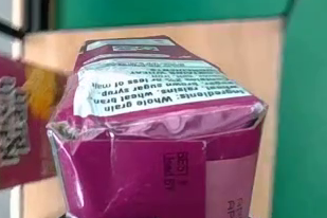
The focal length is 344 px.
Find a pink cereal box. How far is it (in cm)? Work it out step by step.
Pixel: (161, 172)
Opposite edges: (64, 188), (252, 188)
Size in the image = 252 − 64 = 188 px
True size ≈ 4.0 cm
Depth = focal length × true size ÷ size in the image = 344 × 4.0 ÷ 188 = 7.3 cm
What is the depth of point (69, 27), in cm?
31.3
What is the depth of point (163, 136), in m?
0.07
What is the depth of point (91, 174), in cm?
6.8
